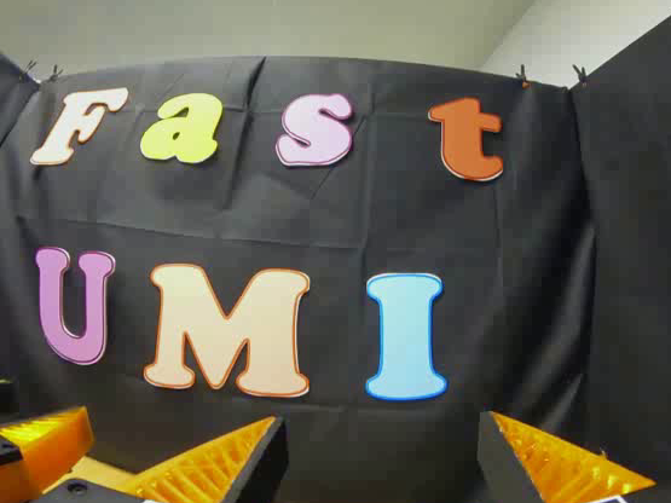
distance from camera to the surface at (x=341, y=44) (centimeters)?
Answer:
236.3 centimeters
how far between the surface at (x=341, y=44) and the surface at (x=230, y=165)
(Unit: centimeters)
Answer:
201.2 centimeters
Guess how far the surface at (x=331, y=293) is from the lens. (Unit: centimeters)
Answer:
84.3 centimeters
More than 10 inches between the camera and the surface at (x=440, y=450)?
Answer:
yes
